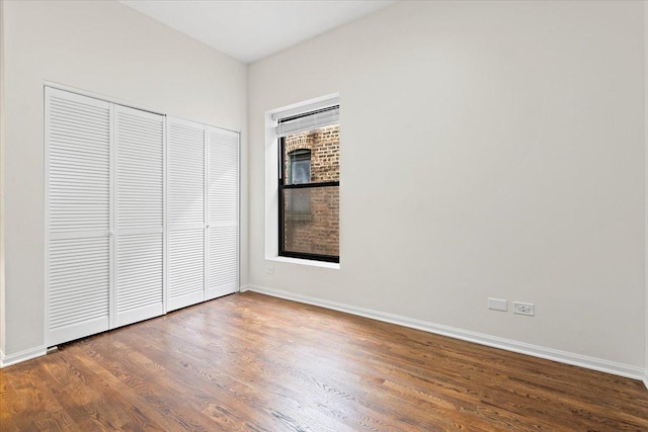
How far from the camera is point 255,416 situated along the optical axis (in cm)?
178

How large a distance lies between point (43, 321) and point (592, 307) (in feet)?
13.9

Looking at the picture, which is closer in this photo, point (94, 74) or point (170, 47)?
point (94, 74)

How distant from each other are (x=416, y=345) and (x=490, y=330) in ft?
2.12

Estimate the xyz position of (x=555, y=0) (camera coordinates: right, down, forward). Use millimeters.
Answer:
(1755, -1636, 2404)

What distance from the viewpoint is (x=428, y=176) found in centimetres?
299

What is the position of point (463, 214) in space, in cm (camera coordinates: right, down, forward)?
(124, -1, 282)

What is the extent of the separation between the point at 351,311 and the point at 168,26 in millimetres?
3728

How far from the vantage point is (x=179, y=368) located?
7.57ft

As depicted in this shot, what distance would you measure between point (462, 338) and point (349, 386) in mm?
1303

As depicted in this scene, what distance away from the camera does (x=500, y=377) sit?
7.13 feet

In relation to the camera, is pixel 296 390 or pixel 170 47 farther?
pixel 170 47

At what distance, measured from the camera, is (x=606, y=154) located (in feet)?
7.38

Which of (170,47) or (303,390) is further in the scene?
(170,47)

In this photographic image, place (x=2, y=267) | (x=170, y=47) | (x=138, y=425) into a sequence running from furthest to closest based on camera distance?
(x=170, y=47) > (x=2, y=267) > (x=138, y=425)

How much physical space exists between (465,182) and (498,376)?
5.05 feet

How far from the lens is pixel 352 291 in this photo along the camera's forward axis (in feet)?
11.5

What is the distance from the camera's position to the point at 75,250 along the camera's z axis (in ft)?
9.07

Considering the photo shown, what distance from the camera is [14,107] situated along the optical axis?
2426mm

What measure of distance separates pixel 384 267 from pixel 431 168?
1.10 m

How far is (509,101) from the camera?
2.59 metres

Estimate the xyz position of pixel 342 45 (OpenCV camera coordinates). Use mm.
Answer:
(208, -1904, 3527)

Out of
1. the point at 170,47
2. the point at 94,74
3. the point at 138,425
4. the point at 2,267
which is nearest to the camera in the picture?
the point at 138,425
